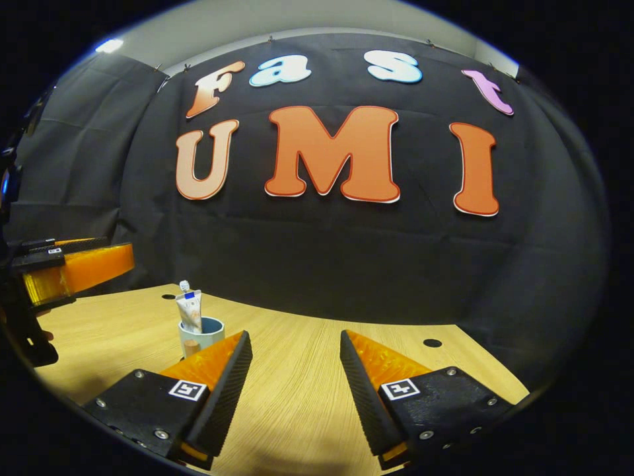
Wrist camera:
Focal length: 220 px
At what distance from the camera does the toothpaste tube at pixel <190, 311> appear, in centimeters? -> 25 cm
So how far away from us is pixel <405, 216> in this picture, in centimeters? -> 56 cm
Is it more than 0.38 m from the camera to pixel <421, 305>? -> yes
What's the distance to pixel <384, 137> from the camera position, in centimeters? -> 54 cm
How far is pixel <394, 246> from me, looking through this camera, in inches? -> 23 in
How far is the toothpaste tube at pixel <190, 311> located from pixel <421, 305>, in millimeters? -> 625 mm
